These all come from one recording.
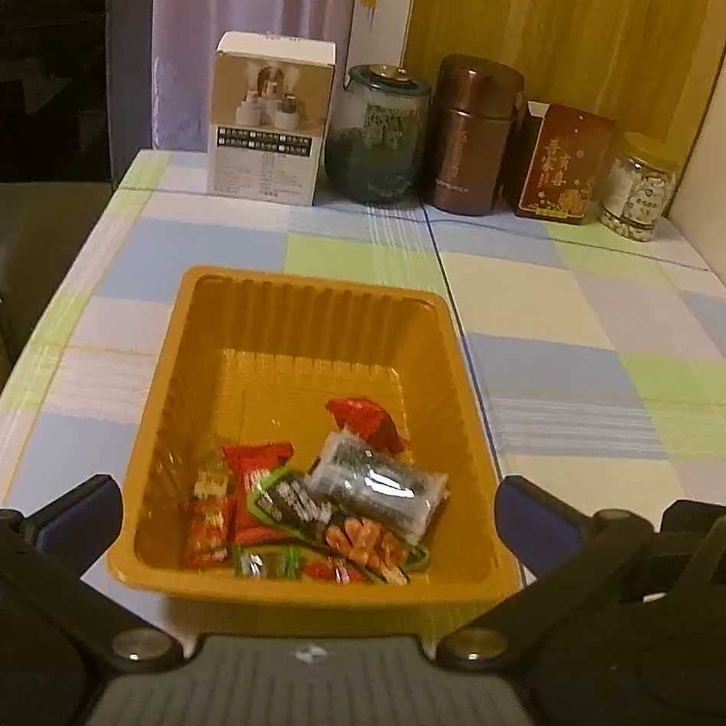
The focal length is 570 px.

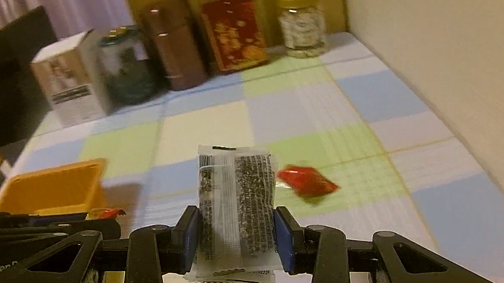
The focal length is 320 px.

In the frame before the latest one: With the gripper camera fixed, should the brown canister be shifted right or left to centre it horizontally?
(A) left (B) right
A
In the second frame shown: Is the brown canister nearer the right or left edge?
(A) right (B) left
B
